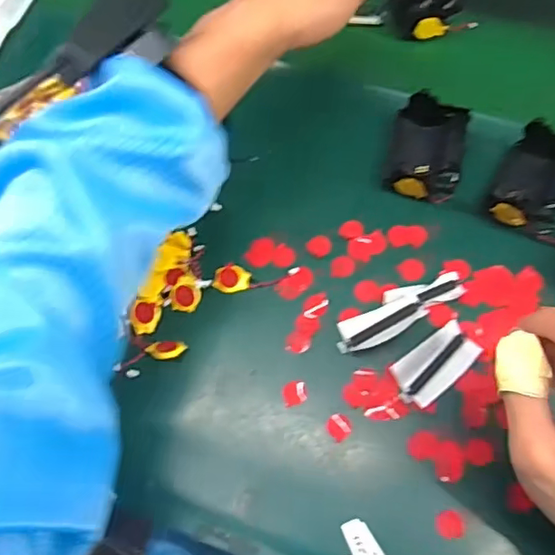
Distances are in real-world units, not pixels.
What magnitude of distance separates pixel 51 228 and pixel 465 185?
0.299 m

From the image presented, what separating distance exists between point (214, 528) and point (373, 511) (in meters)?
0.097

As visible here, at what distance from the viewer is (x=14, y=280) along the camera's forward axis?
239 millimetres

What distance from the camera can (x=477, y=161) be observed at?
1.368 feet

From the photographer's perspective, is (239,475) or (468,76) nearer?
(239,475)

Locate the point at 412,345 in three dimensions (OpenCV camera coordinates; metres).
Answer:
(0.090, 0.046, 0.367)

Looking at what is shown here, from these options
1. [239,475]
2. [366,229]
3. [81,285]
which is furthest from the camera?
[366,229]

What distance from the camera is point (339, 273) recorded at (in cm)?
39.3

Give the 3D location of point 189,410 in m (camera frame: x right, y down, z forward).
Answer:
(-0.058, 0.087, 0.358)

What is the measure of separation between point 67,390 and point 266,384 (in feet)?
0.494

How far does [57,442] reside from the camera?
0.230 m

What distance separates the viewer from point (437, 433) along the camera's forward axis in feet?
1.152

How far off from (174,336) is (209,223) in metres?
0.091

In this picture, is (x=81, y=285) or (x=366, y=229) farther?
(x=366, y=229)

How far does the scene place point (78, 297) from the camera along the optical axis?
0.819 feet

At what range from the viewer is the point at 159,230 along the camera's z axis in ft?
0.955

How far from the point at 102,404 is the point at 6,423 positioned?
0.169ft

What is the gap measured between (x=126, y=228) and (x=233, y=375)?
14.5 cm

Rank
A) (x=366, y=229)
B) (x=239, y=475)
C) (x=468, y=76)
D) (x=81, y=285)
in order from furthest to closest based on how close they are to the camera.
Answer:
(x=468, y=76) → (x=366, y=229) → (x=239, y=475) → (x=81, y=285)

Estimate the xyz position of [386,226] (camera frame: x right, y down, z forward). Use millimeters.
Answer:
(81, -38, 406)

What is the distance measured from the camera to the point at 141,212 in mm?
271

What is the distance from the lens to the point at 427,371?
1.184 feet

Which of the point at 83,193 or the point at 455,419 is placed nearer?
the point at 83,193
